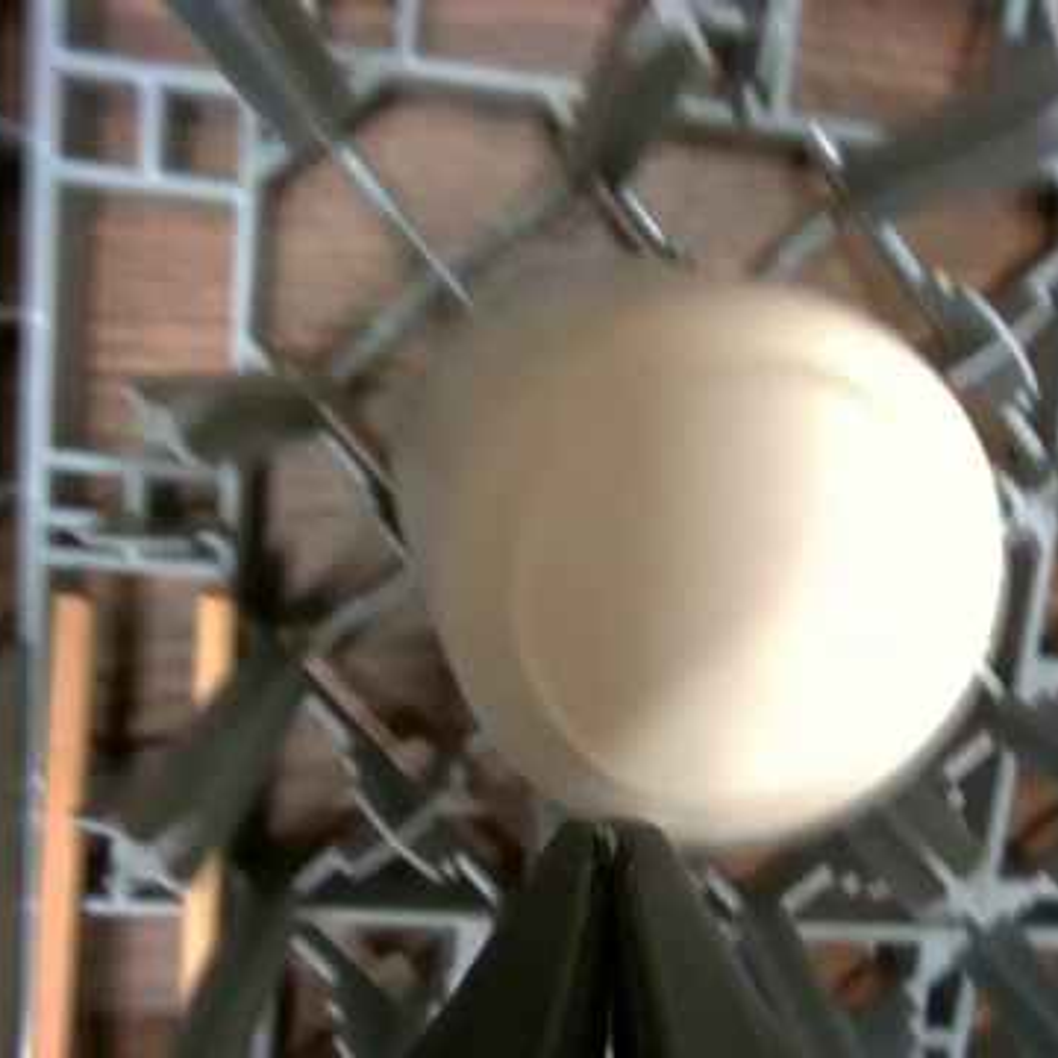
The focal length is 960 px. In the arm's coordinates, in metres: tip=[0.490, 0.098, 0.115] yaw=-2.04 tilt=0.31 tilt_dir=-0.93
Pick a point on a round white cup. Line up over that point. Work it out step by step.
Round white cup: at (692, 545)
Spot straight below the gripper: (533, 613)
Offset right in the picture ~ 0.007 m
Offset up in the picture ~ 0.034 m
Picture right, in the arm's axes = (cos(yaw), sin(yaw)) = (cos(-2.04), sin(-2.04)) = (-0.452, -0.892)
Picture up, in the arm's axes = (-sin(yaw), cos(yaw)) = (0.892, -0.452)
Move = offset right * picture right + offset up * picture up = 0.007 * (-0.452, -0.892) + 0.034 * (0.892, -0.452) = (0.027, -0.022) m
Target = tip + move = (0.490, 0.098) + (0.027, -0.022) = (0.517, 0.076) m
Length of the move = sqrt(0.027**2 + (-0.022)**2) = 0.035 m
Already lined up (within 0.02 m)? 0.035 >= 0.02, so no
